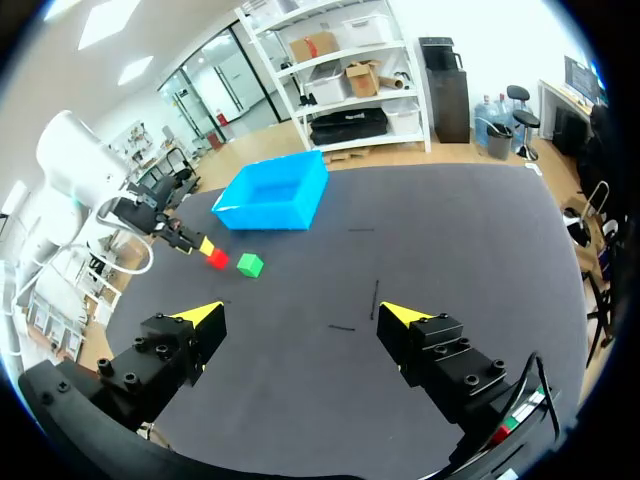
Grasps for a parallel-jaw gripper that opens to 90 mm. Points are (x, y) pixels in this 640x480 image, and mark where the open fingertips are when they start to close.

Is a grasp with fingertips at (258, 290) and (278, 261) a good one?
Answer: No

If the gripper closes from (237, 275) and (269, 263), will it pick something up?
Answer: Yes

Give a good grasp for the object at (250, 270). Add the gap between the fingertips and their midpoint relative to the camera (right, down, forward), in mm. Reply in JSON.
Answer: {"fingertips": [[243, 284], [260, 252]], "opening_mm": 70, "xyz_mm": [-102, 63, 371]}

